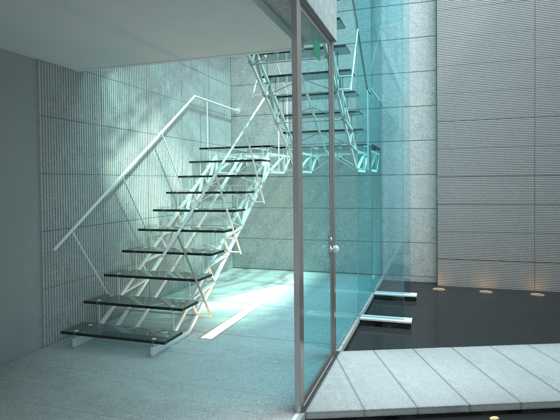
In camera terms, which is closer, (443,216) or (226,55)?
(226,55)

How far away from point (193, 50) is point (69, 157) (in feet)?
4.24

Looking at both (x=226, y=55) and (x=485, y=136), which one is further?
(x=485, y=136)

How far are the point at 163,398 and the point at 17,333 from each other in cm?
129

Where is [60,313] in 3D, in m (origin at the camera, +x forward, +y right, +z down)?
(3.53, -1.60, 0.87)

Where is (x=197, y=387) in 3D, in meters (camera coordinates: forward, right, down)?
(2.69, -0.46, 1.08)

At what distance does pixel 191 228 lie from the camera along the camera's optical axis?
13.9 feet

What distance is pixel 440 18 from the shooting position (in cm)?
544

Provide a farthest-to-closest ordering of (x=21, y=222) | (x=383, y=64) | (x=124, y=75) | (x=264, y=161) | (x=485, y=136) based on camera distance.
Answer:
(x=485, y=136) → (x=264, y=161) → (x=124, y=75) → (x=383, y=64) → (x=21, y=222)

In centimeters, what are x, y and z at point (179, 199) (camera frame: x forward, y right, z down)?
(516, -107, 7)

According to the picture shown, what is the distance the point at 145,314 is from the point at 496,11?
4718mm

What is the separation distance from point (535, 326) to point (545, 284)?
146 centimetres

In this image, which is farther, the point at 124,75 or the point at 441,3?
the point at 441,3

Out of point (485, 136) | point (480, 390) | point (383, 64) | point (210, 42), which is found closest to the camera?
point (480, 390)

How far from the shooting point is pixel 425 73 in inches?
224

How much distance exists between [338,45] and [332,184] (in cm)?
98

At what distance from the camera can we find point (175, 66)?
16.7ft

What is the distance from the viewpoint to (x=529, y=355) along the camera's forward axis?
3122 mm

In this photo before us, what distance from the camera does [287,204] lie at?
6228 mm

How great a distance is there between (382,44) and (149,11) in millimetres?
2165

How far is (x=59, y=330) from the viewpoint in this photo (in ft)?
11.6

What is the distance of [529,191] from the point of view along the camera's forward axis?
5.20 meters

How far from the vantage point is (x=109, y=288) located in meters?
4.05
